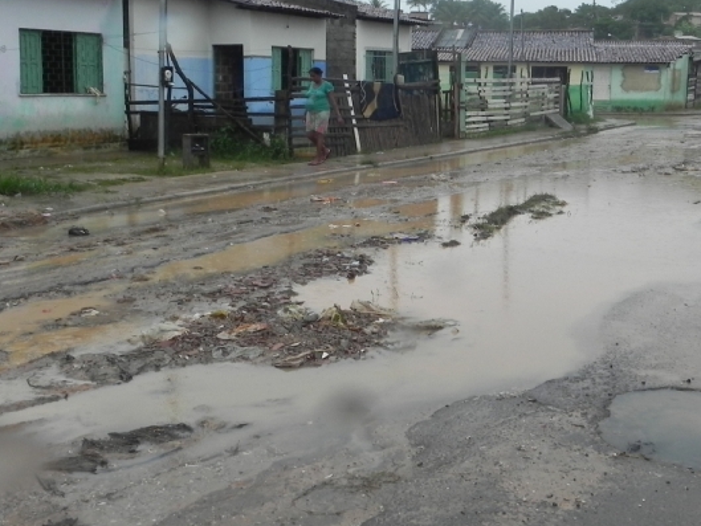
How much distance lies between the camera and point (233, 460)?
15.5 feet

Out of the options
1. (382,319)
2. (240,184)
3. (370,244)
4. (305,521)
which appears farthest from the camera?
(240,184)

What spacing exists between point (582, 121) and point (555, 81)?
1.91 meters

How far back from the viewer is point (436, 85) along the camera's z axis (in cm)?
2555

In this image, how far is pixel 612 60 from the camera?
171 ft

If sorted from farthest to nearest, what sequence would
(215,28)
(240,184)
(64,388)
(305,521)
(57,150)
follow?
1. (215,28)
2. (57,150)
3. (240,184)
4. (64,388)
5. (305,521)

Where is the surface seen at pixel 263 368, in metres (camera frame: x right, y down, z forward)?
(-0.54, 0.65, 6.09)

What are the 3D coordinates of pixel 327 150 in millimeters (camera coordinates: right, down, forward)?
(-480, -2426, 20551)

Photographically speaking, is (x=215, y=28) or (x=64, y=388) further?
(x=215, y=28)

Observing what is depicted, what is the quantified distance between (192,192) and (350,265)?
21.3 feet

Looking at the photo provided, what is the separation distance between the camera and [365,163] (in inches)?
786

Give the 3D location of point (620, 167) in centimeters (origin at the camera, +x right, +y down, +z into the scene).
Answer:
(553, -195, 1938)

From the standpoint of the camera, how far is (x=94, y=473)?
4.56m

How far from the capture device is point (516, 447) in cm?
483

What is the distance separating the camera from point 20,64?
1869 cm

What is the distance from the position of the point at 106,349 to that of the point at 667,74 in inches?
1967

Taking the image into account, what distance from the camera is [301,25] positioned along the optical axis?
25417 mm

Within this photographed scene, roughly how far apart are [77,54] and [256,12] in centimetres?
518

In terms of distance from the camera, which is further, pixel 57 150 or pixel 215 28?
pixel 215 28

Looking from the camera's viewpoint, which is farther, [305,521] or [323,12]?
[323,12]

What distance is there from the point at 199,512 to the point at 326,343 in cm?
251

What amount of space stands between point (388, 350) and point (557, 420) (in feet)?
5.14

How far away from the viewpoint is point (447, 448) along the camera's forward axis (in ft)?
15.9
